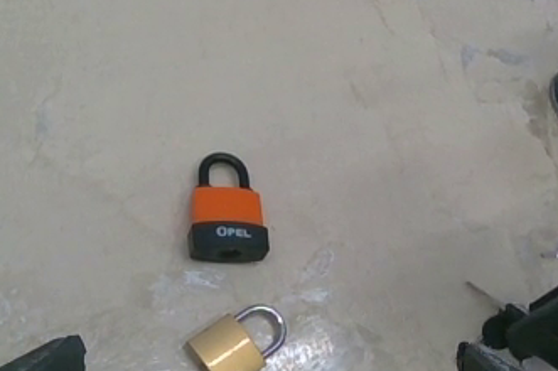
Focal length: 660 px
1. After a quarter turn clockwise of the image, which of the orange-bodied padlock at (228, 233) or the small brass padlock at (223, 346) lies closer to the right edge?
the orange-bodied padlock
2. With a gradient filter shading the upper part of the frame, which of the small brass padlock at (223, 346) or the orange-bodied padlock at (228, 233) receives heavier shading?
the orange-bodied padlock
